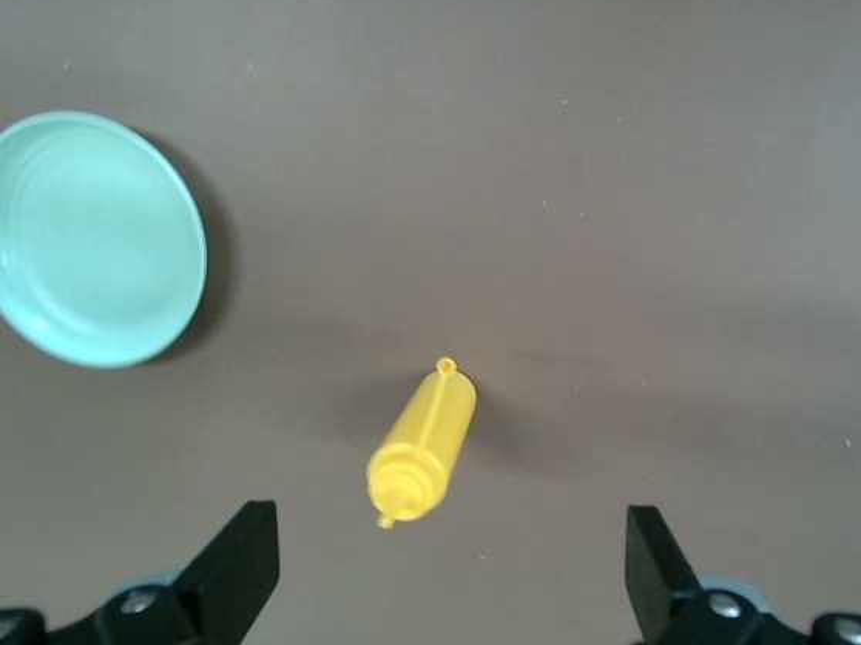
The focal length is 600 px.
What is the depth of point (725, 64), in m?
0.413
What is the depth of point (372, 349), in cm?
48.7
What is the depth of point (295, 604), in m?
0.553
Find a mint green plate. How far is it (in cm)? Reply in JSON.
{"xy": [101, 226], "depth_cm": 48.1}
